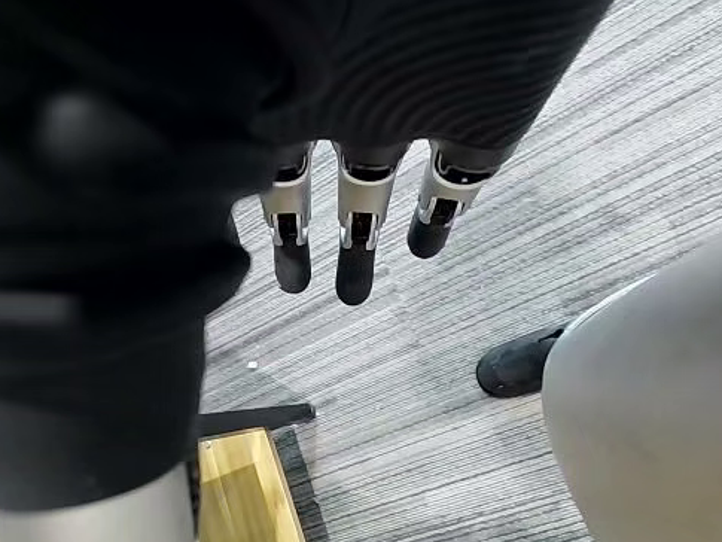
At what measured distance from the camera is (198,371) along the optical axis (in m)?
0.064

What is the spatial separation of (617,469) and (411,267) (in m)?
0.497

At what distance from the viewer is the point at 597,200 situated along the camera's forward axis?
557 mm

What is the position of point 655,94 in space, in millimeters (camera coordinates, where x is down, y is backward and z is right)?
(-196, -557, 330)

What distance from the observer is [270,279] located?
70.3 cm

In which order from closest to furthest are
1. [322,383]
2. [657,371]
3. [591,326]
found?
[657,371], [591,326], [322,383]

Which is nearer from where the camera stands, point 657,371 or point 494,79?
point 494,79

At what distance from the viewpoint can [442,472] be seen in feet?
1.833

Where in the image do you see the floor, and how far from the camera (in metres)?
[456, 428], 0.563 metres

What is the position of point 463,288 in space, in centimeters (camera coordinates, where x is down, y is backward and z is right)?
(2.4, -59.3, 13.1)

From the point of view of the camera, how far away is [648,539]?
0.402 feet

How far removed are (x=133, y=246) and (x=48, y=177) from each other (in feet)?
0.035

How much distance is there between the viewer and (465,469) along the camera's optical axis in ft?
1.805

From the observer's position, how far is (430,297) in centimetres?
60.6

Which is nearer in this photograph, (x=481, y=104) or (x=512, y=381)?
(x=481, y=104)

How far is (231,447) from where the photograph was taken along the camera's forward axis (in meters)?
0.547

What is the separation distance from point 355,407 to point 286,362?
127 mm

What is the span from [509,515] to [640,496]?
472 mm
